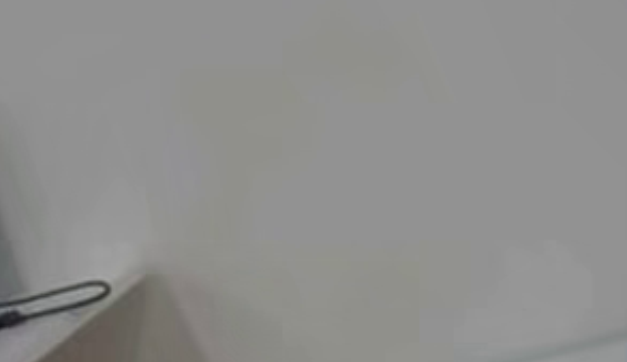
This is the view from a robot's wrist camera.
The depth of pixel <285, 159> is 733 mm.
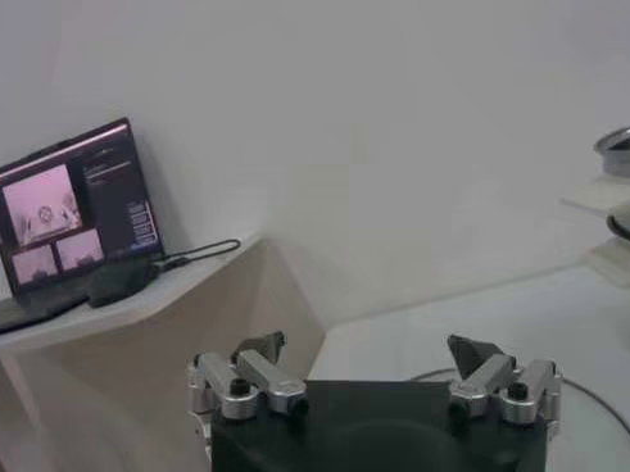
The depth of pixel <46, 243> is 871 mm.
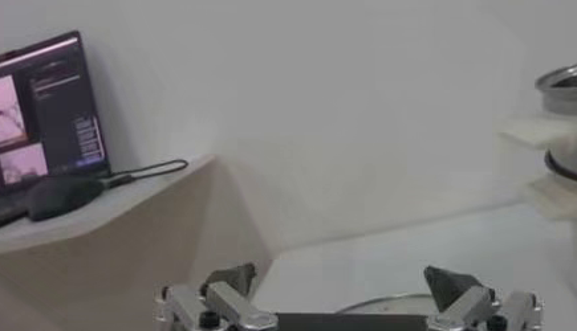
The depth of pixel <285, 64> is 738 mm.
